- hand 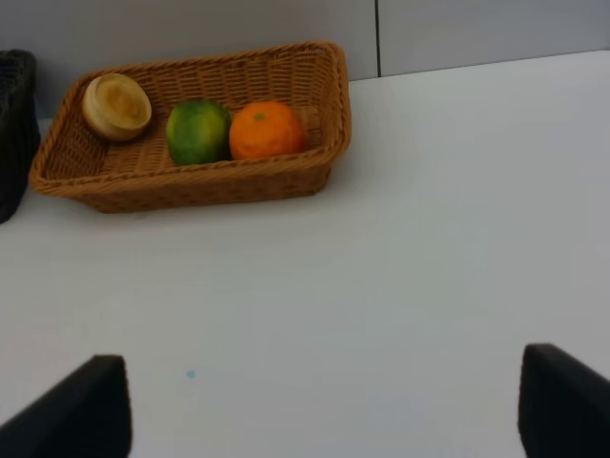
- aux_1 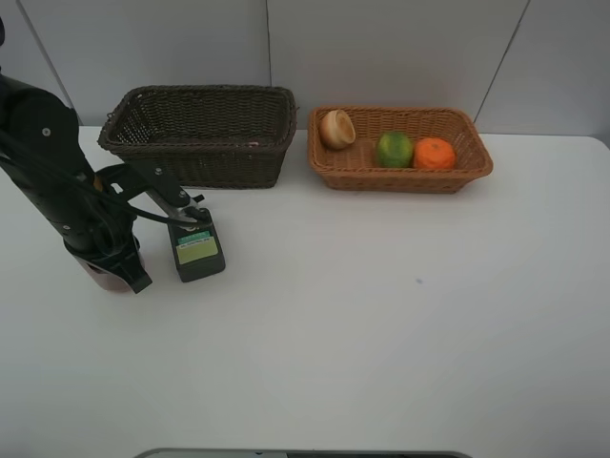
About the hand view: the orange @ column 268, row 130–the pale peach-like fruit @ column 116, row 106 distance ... 19 cm
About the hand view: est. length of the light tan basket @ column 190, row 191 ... 30 cm
